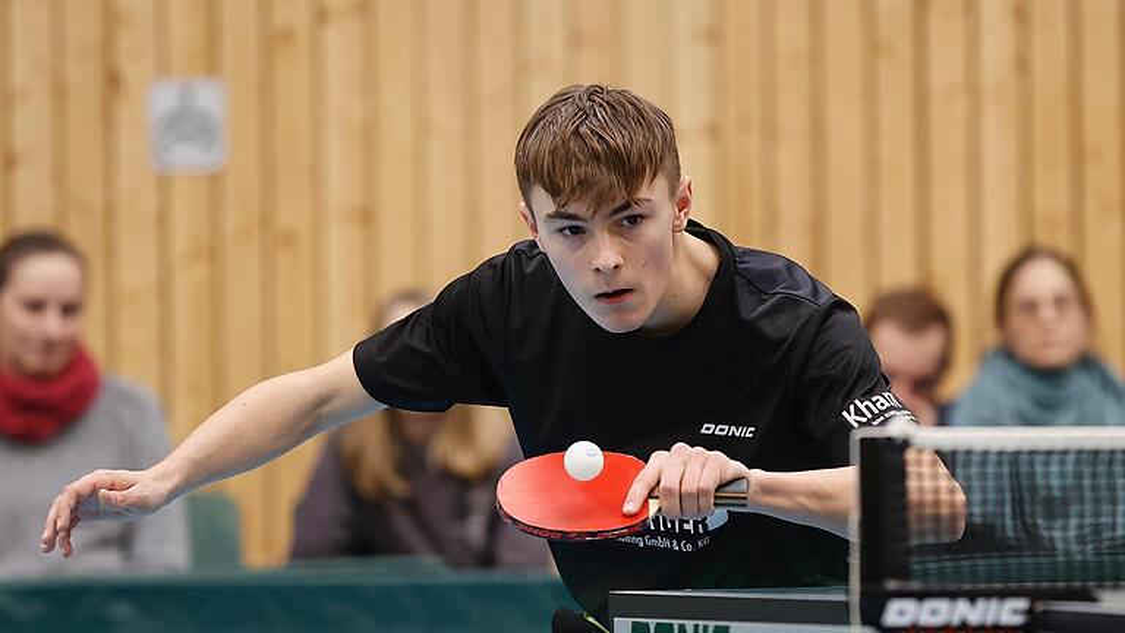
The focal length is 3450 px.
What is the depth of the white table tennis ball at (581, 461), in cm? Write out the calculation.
Endpoints: (563, 461), (604, 461)
Physical span ≈ 6.4 cm
Span in the image = 604 − 563 = 41 px
Distance = focal length × physical span ÷ span in the image = 3450 × 6.4 ÷ 41 = 538.5 cm
